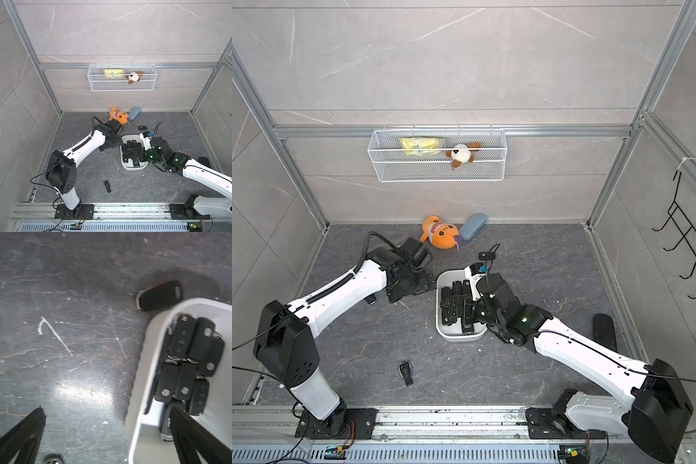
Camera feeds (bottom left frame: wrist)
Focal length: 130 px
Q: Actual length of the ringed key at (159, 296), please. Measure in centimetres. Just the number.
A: 6.9
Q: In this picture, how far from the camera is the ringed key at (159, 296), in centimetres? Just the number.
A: 19.0
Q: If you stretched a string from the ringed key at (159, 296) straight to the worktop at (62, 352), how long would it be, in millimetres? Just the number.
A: 166
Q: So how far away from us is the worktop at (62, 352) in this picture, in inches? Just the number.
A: 8.0
